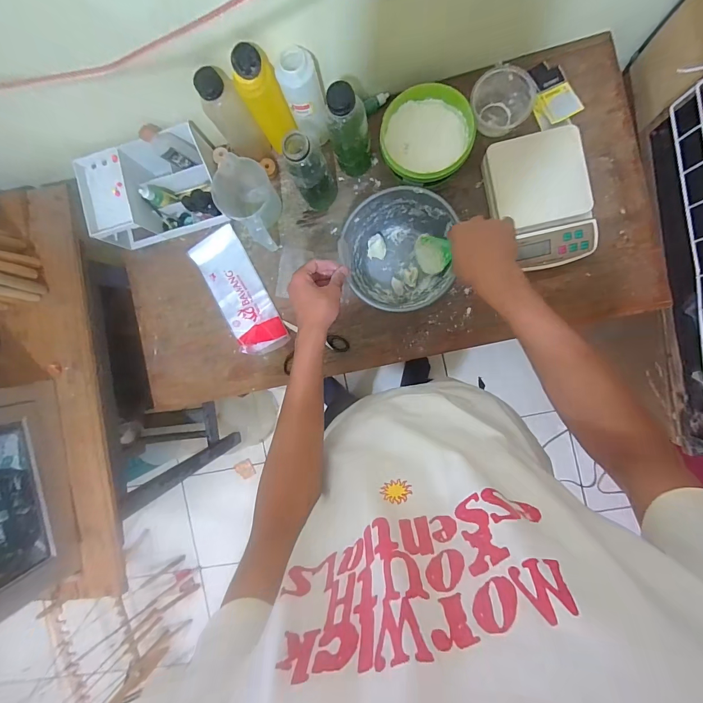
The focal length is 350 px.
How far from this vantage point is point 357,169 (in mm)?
651

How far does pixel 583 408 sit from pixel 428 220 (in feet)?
1.367

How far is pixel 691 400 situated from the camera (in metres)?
0.680

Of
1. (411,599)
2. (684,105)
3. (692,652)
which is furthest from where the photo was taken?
(684,105)

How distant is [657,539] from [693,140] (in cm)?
65.1

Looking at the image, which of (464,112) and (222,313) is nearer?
(464,112)

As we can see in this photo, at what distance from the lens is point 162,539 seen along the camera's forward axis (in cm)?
160.5

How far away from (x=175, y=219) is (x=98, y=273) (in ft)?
0.633

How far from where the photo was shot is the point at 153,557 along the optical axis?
62.12 inches

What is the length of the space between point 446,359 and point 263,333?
33.81 inches

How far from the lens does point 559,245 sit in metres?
0.611

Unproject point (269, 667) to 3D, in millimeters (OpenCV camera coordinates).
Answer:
(-49, 192, 218)

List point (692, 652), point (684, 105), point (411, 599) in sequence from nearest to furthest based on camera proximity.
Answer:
point (692, 652) → point (411, 599) → point (684, 105)

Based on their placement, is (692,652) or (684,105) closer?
(692,652)

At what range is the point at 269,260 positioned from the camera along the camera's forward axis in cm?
70.4

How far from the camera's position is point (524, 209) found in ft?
1.984

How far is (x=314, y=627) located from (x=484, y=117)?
2.541 feet

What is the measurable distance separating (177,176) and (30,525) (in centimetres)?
68.0

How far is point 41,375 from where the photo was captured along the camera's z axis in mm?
705

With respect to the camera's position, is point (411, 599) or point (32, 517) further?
point (32, 517)

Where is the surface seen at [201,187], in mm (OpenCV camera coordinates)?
(-280, -308, 663)

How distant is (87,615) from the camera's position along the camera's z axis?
52.26 inches

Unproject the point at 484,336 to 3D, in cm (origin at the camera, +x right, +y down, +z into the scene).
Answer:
(24.6, -2.8, 65.3)
